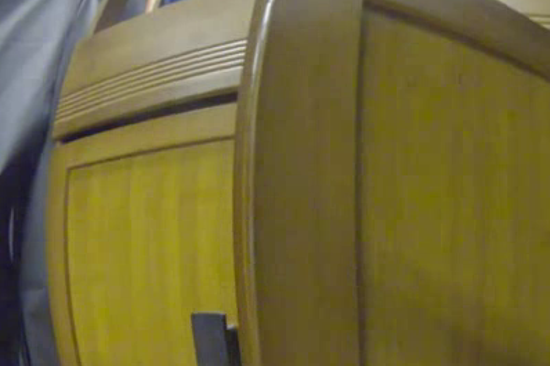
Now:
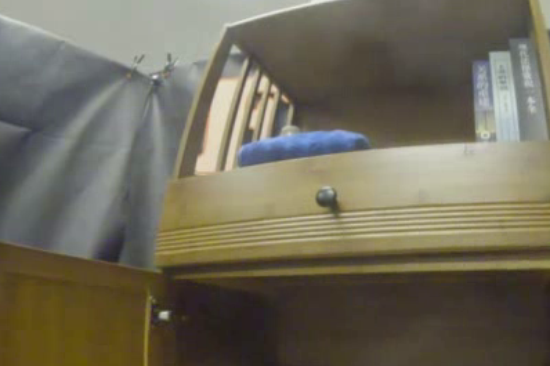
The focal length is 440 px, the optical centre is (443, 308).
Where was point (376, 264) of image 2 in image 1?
hidden
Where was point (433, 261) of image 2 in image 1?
hidden
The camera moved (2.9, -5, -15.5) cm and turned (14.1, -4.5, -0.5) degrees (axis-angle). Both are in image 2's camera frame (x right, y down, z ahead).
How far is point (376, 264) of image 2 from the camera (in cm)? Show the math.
In image 1: hidden, so can't triangulate
Depth by eye ≈ 48.0 cm
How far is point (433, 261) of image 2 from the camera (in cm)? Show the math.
In image 1: hidden, so can't triangulate
Depth by eye ≈ 47.1 cm
